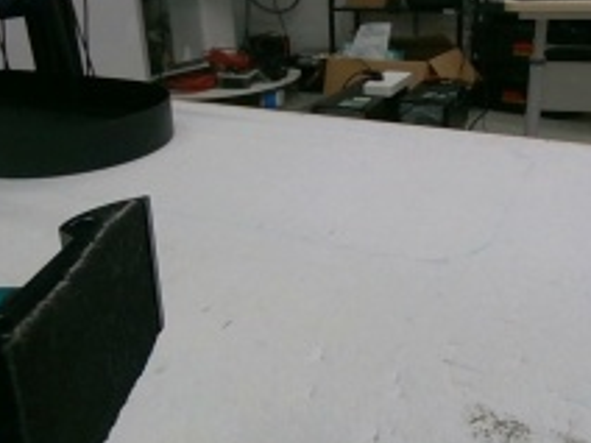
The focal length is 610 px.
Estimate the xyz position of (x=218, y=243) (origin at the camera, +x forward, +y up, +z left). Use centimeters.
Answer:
(30.0, -1.1, 3.7)

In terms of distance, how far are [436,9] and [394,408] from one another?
3038mm

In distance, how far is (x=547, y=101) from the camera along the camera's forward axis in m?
1.73

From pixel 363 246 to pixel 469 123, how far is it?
2.39 metres

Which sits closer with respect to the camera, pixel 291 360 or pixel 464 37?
pixel 291 360

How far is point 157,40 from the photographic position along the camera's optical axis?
280.9 cm

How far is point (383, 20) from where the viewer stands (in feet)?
10.58

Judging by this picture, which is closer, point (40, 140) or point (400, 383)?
point (400, 383)

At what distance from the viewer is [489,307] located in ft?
0.77

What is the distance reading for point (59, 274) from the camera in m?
0.07

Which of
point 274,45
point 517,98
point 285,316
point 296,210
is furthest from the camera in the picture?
point 274,45

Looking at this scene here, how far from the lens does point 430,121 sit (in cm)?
175.6

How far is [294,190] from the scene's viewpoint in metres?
0.36

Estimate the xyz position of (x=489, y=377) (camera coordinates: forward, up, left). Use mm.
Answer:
(198, -52, -65)

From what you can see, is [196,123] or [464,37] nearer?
[196,123]

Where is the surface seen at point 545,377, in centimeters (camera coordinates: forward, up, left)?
(19.6, -5.2, -8.3)

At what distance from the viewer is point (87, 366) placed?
7.6 cm

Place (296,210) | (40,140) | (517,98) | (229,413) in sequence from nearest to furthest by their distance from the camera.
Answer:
(229,413) → (296,210) → (40,140) → (517,98)

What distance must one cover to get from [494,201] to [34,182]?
0.28 m

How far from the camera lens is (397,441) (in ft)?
0.58

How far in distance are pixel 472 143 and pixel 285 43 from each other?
279.6 cm

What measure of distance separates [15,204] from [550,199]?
0.31 meters

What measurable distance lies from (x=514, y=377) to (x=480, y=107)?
2.82m
